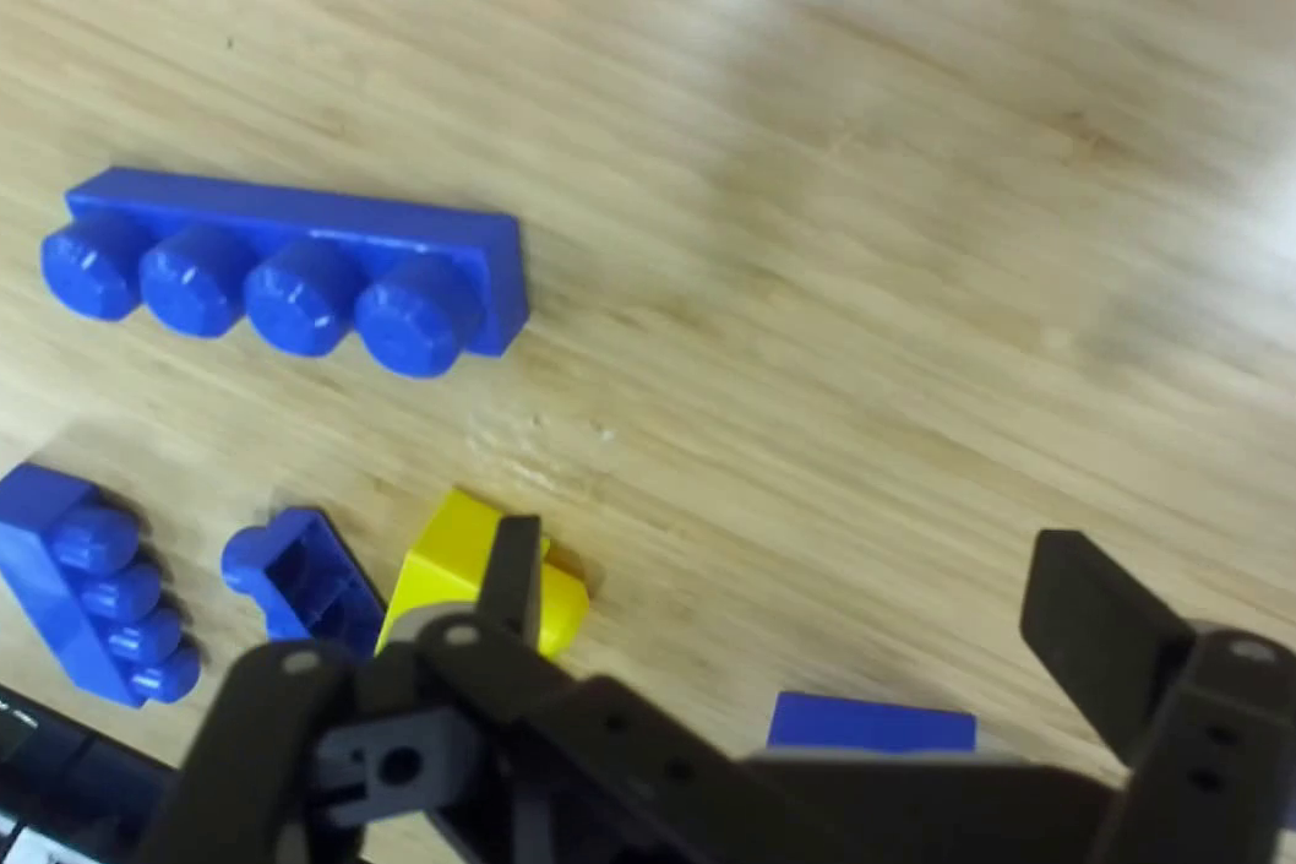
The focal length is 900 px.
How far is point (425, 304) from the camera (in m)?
0.208
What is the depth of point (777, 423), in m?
0.241
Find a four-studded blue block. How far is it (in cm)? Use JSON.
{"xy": [212, 249], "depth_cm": 22.9}
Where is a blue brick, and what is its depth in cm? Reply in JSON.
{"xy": [288, 565], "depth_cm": 32.6}
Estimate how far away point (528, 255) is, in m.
0.232
